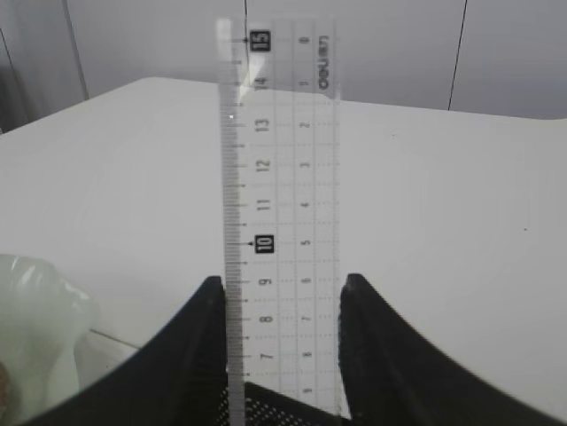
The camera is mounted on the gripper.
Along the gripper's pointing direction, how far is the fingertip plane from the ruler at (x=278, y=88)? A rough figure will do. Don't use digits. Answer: one centimetre
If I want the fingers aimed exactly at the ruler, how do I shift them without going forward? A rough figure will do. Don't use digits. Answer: zero centimetres to the left, five centimetres up
